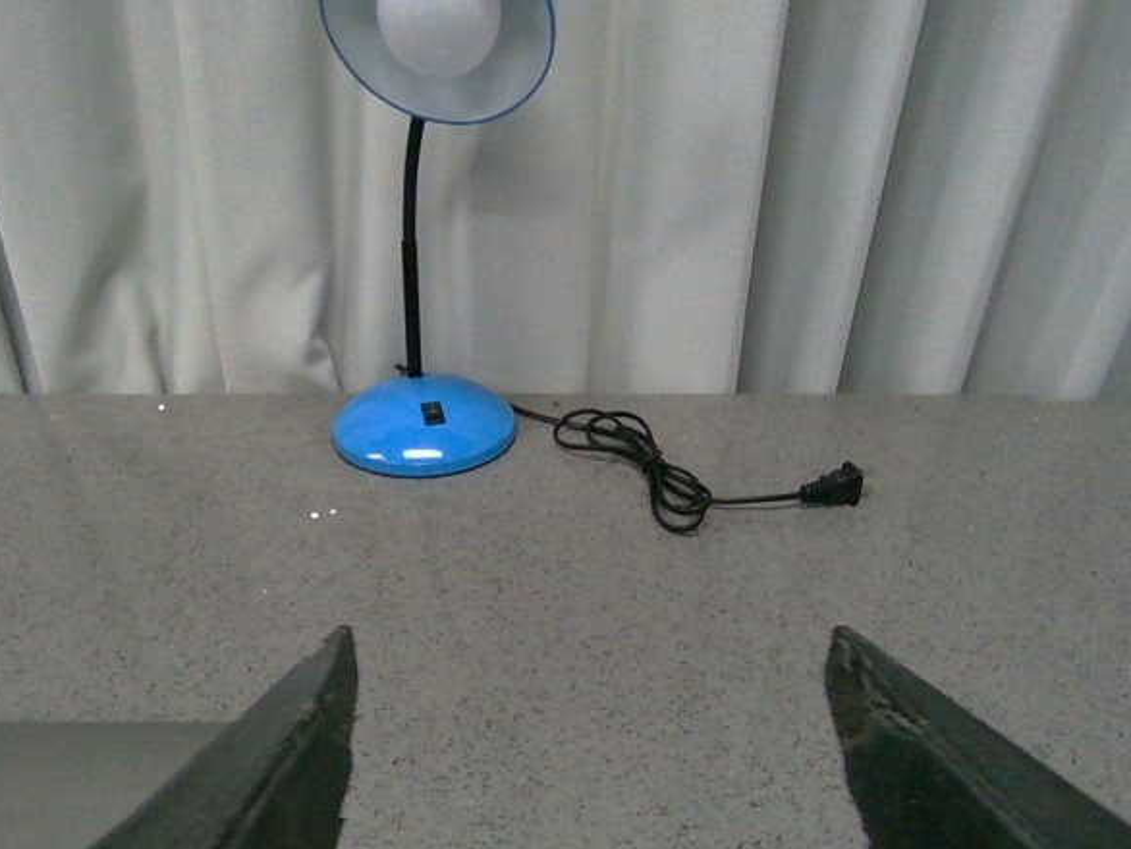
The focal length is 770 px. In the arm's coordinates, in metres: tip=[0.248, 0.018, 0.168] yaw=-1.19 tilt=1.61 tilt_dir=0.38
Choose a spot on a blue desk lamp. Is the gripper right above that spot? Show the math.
Blue desk lamp: pixel (460, 62)
Spot straight below the gripper: below the image
Error right in the image ≈ -0.034 m
Error up in the image ≈ 0.354 m
Image right, in the arm's axes = (cos(yaw), sin(yaw)) = (cos(-1.19), sin(-1.19)) = (0.372, -0.928)
Image up, in the arm's axes = (-sin(yaw), cos(yaw)) = (0.928, 0.372)
Move = error right × image right + error up × image up = -0.034 × (0.372, -0.928) + 0.354 × (0.928, 0.372) = (0.316, 0.163) m
Target = tip + move = (0.248, 0.018) + (0.316, 0.163) = (0.564, 0.181) m
Distance to move = √(0.316² + 0.163²) = 0.356 m
Lined up (within 0.02 m)? 0.356 ≥ 0.02, so no
